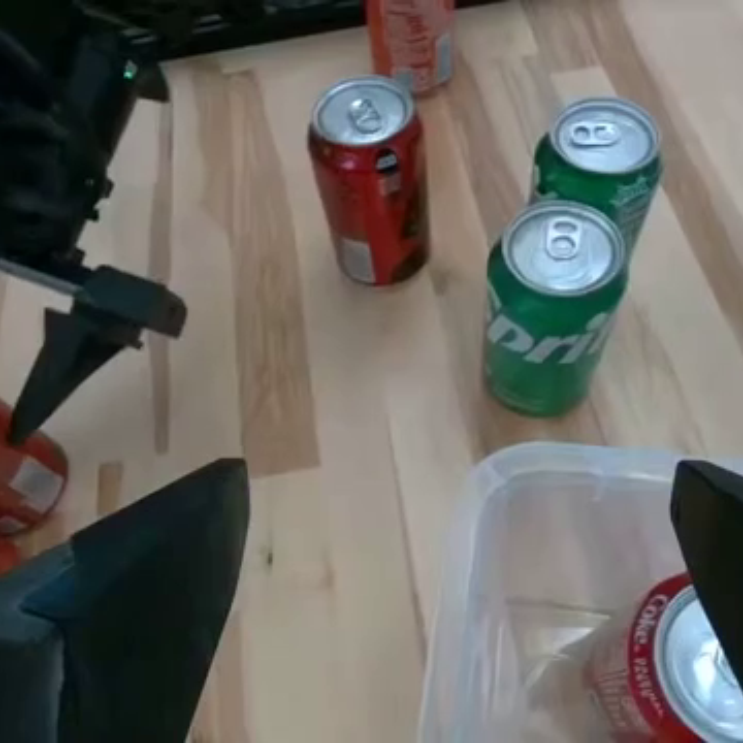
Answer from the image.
longest dimension the red can at pixel (x=368, y=133) -> Around 0.124 m long.
Width across the green can at pixel (x=560, y=250), please. -> Looks like 0.057 m.
the red can at pixel (x=368, y=133), width -> I'd put it at 0.060 m.
Say how far the carried can at pixel (x=661, y=680) is from the red can at pixel (x=368, y=133). -> It comes to 0.279 m.
What's the z-distance of the green can at pixel (x=560, y=250) from the camera? -> The green can at pixel (x=560, y=250) sits about 0.303 m away.
Report the depth value at the red can at pixel (x=368, y=133). -> Its depth is about 0.347 m.
